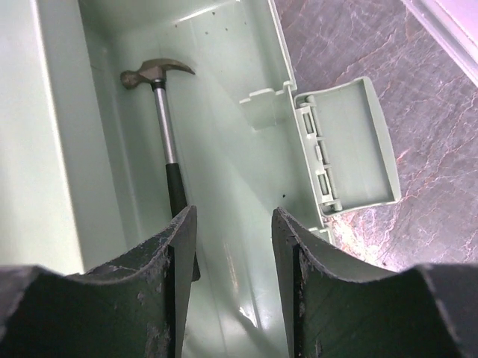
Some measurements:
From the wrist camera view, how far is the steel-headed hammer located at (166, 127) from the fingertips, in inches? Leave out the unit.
8.3
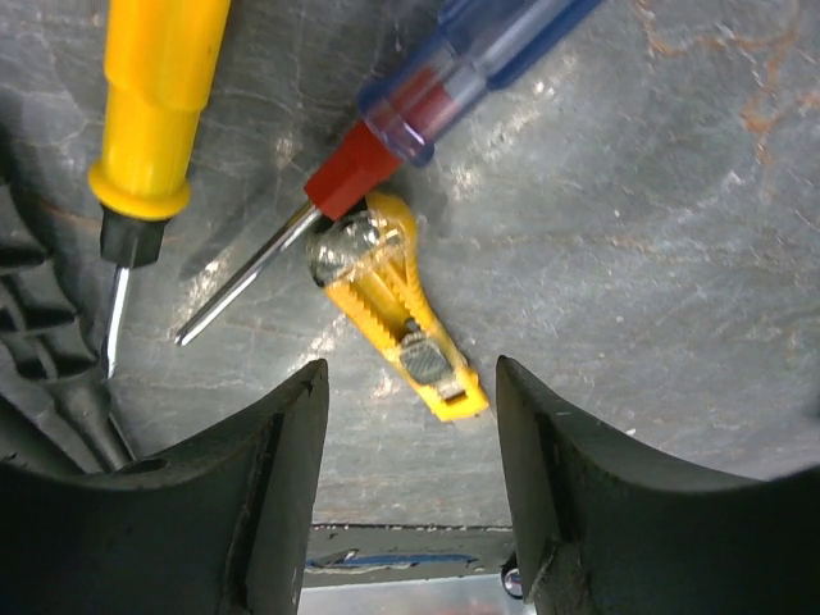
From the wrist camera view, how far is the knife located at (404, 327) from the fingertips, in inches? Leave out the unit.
0.9
